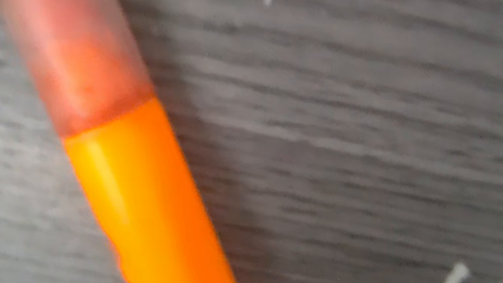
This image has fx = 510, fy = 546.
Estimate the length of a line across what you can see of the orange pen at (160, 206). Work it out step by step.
Real size: about 1.4 cm
Edges: (104, 231), (197, 191)
Apparent size = sqrt((197 - 104)^2 + (231 - 191)^2) = 101 px
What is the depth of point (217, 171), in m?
0.083
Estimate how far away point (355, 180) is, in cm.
8.3
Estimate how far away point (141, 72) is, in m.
0.072
